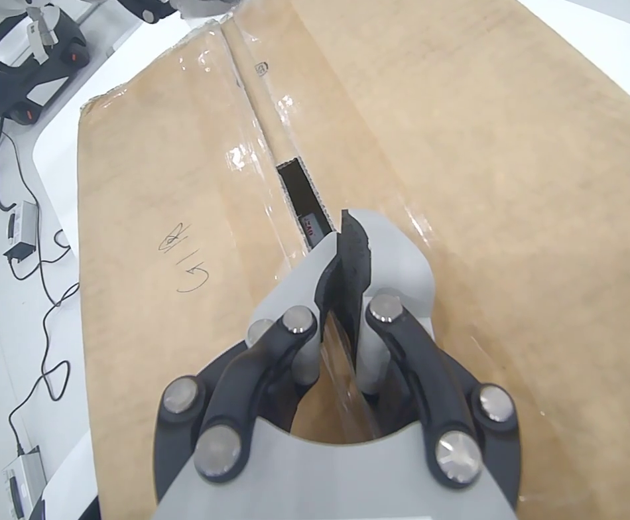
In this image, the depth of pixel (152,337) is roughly 5.6 in.
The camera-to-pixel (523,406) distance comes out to 3.5 in.
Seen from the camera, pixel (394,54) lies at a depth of 5.4 in.
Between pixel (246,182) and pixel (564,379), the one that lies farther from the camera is pixel (246,182).
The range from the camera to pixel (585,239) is 3.6 in.
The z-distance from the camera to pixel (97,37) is 72.1 in.
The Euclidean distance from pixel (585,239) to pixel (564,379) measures 1.7 in.
